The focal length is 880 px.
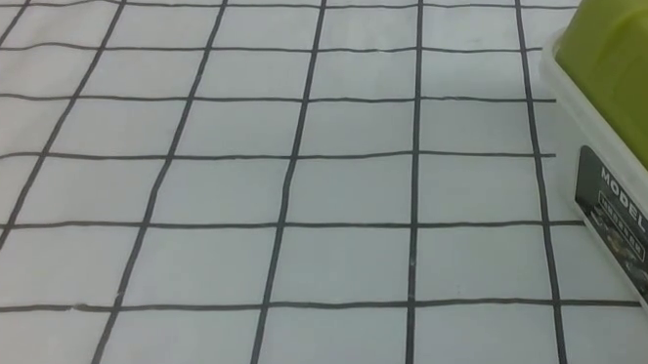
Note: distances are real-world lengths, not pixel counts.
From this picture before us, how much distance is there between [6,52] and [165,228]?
0.568ft

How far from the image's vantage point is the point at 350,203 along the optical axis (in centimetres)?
35.6

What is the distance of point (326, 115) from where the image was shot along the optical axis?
0.406 metres

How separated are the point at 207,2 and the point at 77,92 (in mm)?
101

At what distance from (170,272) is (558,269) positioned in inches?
5.62

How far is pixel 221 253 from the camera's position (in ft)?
1.112

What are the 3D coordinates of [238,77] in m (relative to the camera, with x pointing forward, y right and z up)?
(0.437, -0.040, 0.050)

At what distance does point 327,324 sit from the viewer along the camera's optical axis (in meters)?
0.306

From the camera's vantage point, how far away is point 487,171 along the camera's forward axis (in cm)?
36.5

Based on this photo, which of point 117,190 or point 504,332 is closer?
point 504,332

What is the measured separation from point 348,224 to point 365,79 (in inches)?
4.17

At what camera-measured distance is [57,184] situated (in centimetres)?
38.1

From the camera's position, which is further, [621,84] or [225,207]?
[225,207]

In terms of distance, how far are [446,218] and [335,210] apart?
4.4 cm

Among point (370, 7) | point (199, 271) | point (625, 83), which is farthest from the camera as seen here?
point (370, 7)

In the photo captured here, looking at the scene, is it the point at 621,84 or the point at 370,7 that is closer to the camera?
the point at 621,84

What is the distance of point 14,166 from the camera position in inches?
15.47

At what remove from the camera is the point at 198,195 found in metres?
0.367

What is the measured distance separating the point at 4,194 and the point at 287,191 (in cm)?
11.4

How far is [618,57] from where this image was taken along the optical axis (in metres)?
0.267

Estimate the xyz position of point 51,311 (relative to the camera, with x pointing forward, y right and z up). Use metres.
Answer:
(0.323, -0.094, -0.046)

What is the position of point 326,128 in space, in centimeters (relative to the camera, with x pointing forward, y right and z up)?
(39.8, 0.2, 2.4)

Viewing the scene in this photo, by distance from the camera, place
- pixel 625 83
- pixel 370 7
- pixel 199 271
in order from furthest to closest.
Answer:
pixel 370 7
pixel 199 271
pixel 625 83
